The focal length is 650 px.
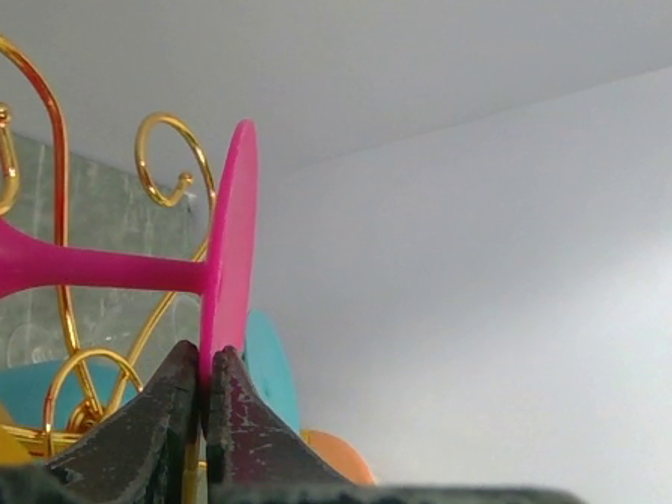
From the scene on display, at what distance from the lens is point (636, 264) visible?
2.849 feet

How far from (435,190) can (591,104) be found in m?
0.220

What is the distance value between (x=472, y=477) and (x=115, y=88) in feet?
2.210

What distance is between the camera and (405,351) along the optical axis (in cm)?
93.6

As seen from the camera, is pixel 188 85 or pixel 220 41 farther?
pixel 188 85

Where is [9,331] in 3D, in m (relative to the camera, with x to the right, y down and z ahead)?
(-0.306, 0.075, 0.569)

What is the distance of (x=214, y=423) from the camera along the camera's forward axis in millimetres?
92

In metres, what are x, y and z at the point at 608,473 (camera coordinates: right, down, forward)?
(0.335, 0.277, 0.857)

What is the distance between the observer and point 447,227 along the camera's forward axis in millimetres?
934

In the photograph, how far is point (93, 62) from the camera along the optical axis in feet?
1.822

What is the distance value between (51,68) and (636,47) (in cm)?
63.6

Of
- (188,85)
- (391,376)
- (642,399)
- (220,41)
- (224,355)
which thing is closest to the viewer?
(224,355)

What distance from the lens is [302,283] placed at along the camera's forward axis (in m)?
0.983

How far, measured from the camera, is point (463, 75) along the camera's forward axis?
0.770m

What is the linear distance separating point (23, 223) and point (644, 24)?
0.675 metres

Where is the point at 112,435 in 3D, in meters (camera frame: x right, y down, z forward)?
(-0.031, 0.025, 0.084)

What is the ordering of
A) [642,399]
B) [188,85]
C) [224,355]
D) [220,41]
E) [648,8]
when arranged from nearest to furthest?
[224,355] < [220,41] < [188,85] < [648,8] < [642,399]

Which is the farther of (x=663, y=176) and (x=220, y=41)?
(x=663, y=176)

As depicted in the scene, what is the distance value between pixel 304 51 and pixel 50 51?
0.236 metres

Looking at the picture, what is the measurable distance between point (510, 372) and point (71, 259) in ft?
2.707

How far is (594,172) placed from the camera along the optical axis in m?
0.889

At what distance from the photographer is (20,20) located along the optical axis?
47.1 centimetres

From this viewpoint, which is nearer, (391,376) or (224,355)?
(224,355)
